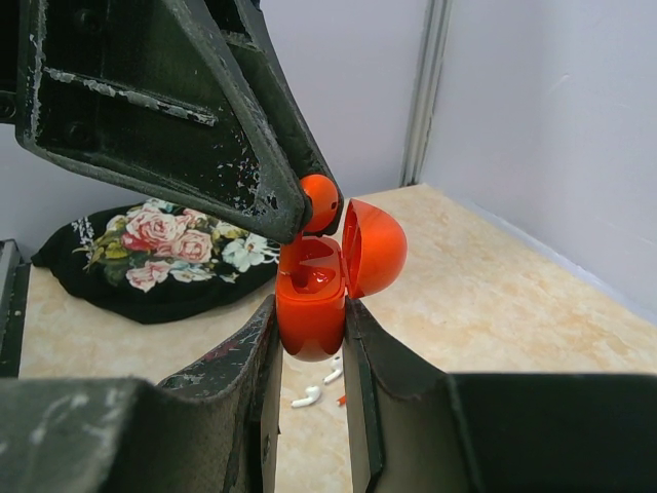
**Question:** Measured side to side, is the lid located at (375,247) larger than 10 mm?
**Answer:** Yes

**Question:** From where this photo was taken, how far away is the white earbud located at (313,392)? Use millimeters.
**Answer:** 396 mm

